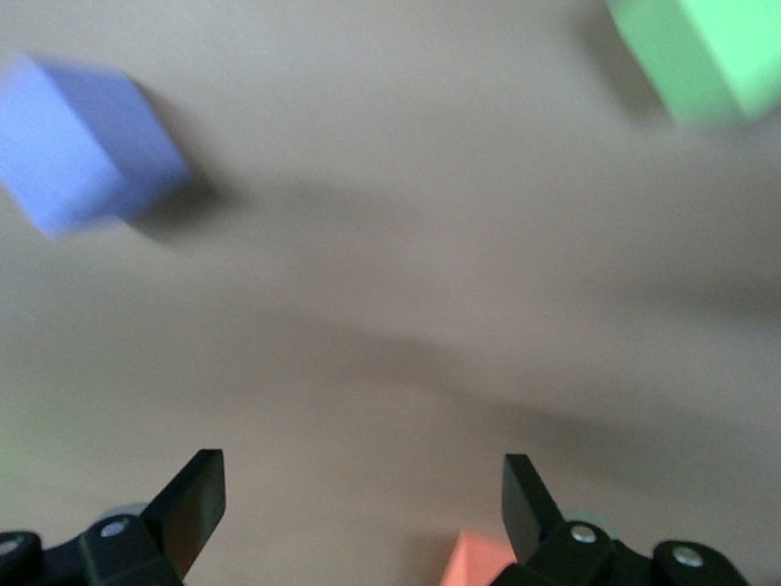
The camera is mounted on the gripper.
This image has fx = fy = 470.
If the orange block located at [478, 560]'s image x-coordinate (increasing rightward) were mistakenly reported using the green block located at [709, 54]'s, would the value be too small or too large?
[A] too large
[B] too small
[A]
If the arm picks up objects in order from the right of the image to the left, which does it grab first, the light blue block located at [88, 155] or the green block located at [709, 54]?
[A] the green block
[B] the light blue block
[A]
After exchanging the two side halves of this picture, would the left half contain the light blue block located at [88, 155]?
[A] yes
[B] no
[B]
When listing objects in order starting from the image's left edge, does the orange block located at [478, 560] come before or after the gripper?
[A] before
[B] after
[B]
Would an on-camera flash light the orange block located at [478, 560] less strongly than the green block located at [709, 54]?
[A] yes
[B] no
[A]
